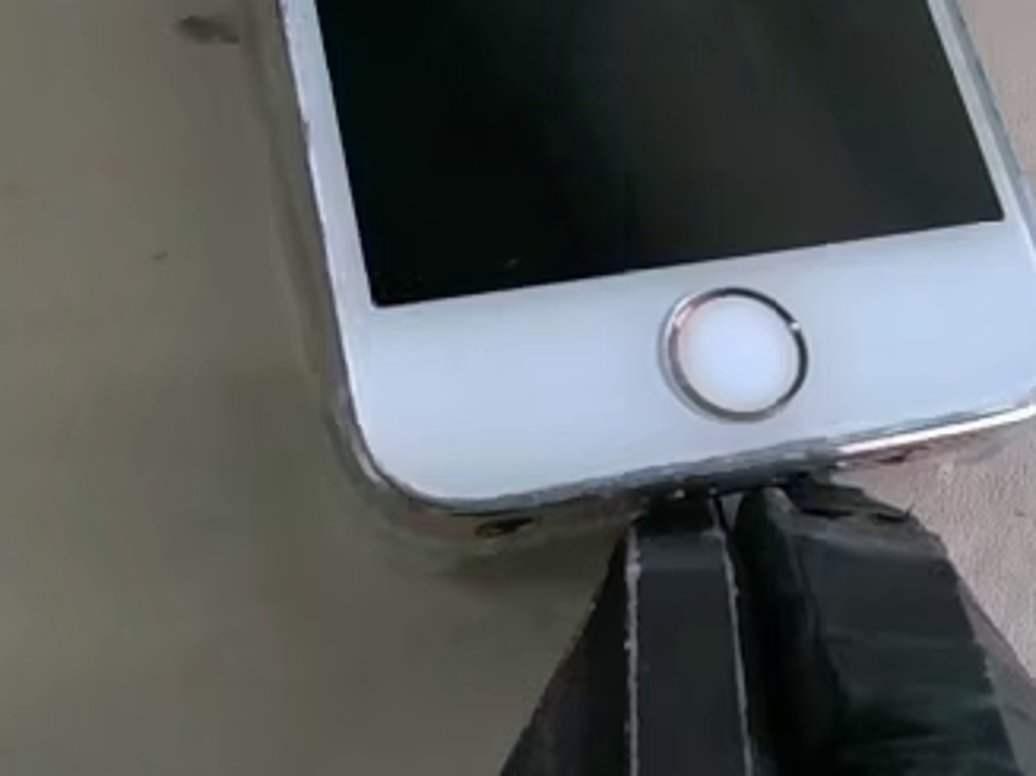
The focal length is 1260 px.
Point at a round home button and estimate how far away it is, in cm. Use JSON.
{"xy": [733, 353], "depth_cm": 9.5}
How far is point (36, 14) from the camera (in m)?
0.110
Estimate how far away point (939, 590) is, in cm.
7.4
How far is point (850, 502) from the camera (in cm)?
9.2
